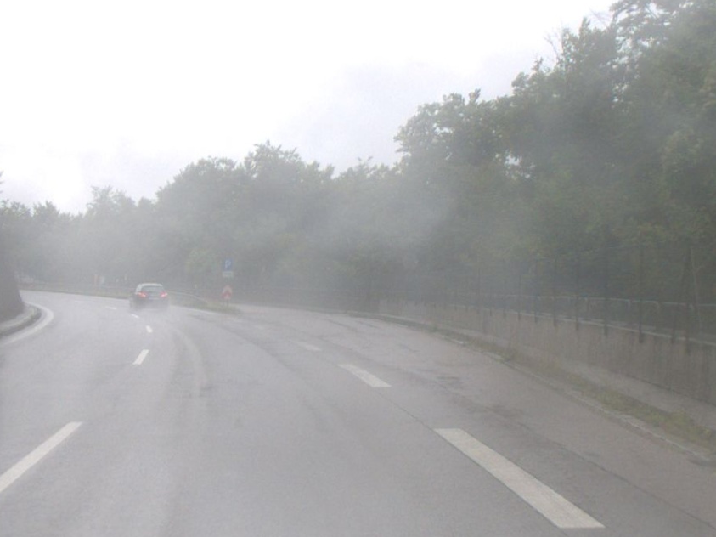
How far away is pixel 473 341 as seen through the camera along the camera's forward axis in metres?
36.8

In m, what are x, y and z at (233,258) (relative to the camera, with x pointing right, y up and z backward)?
(-6.70, 0.52, -73.40)

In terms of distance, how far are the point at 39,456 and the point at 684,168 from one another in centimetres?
1838

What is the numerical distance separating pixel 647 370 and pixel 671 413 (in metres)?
4.72

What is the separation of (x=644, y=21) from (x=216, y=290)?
2599cm

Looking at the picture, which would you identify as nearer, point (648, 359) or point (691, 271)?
point (648, 359)

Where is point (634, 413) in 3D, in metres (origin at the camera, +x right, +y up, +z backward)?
(3.29, -1.64, -16.51)

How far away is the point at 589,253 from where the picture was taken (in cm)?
5370

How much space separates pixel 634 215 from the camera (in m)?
46.2

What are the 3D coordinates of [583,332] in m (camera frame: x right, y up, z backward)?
(4.17, -1.14, -25.57)

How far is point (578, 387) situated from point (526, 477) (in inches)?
390

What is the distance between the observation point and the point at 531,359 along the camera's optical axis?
26.8 m

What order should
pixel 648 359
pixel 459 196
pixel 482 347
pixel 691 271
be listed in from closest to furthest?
pixel 648 359 → pixel 691 271 → pixel 482 347 → pixel 459 196

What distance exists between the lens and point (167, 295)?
72362 mm

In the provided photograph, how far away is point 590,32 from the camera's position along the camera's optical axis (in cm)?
6314

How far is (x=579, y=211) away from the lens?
5613 centimetres

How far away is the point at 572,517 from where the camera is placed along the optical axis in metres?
9.17

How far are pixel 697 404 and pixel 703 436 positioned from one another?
2.46ft

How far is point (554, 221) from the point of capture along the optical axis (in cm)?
5582

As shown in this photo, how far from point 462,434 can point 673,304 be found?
93.9 feet

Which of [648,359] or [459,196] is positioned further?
[459,196]

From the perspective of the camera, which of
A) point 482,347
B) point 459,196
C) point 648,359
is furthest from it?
point 459,196
